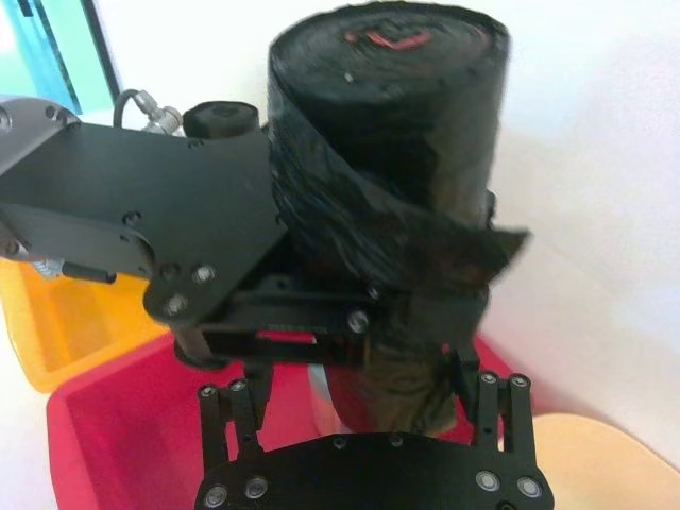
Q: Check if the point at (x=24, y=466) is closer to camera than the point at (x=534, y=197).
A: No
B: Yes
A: A: No
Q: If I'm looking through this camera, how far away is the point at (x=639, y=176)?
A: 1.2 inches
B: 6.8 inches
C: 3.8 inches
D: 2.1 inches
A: B: 6.8 inches
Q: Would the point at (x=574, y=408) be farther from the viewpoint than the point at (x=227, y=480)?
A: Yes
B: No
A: A: Yes
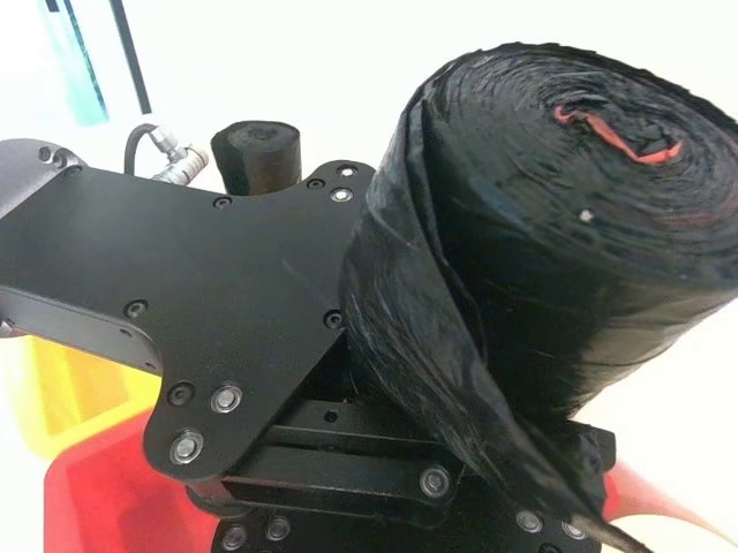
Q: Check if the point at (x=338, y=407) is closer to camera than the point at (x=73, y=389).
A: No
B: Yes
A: B: Yes
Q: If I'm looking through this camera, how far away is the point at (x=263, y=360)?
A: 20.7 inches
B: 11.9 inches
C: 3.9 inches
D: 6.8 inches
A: C: 3.9 inches
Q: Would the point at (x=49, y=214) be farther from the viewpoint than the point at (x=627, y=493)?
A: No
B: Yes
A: A: No
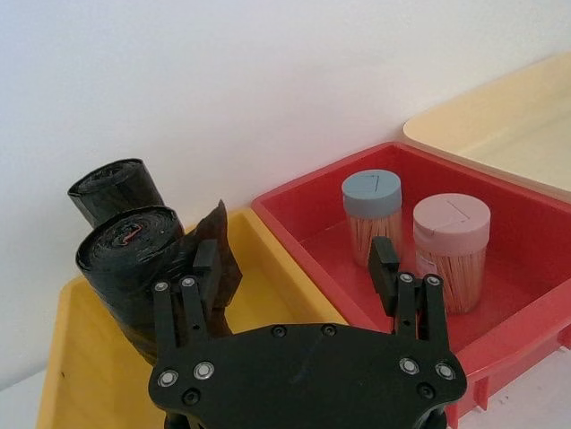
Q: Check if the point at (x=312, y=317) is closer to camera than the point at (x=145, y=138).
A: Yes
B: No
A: A: Yes
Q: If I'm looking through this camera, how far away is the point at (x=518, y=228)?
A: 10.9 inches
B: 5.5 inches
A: A: 10.9 inches
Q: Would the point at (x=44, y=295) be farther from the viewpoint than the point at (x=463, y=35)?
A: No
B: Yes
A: A: No
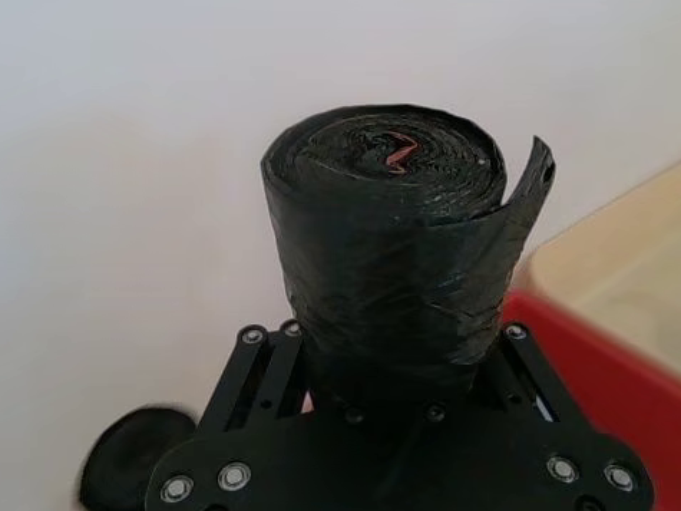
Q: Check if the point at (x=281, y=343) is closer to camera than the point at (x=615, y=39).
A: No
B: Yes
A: B: Yes
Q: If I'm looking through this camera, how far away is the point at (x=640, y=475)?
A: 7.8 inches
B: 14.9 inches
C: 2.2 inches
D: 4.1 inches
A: D: 4.1 inches
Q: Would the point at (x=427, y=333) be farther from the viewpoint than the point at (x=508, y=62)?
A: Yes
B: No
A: B: No
